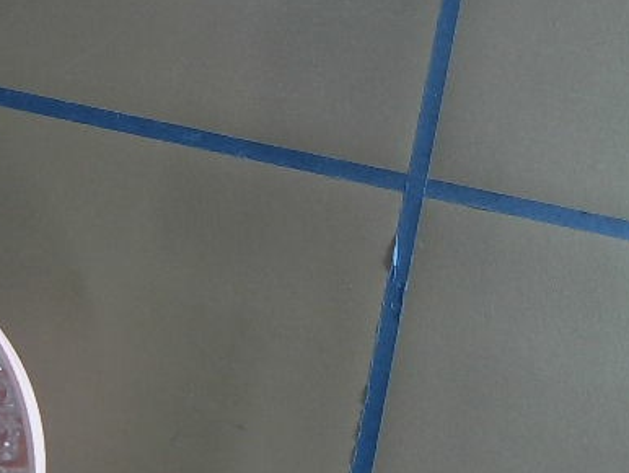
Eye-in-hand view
Input: what is distance between point x=153, y=123 and point x=59, y=72
(Unit: cm) Format: JSON
Output: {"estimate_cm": 6}
Input: Distance of point x=59, y=72 from the lens? (Unit: cm) Format: JSON
Output: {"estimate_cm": 40}
Input: Is the separation between point x=153, y=123 and the camera under 30 centimetres? Format: JSON
Output: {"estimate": false}
Input: Quick one: depth of point x=188, y=424? (Unit: cm) Format: JSON
Output: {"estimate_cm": 37}
Input: If I'm looking through this camera, how far away is point x=589, y=155? (Unit: cm) Format: JSON
Output: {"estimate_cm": 41}
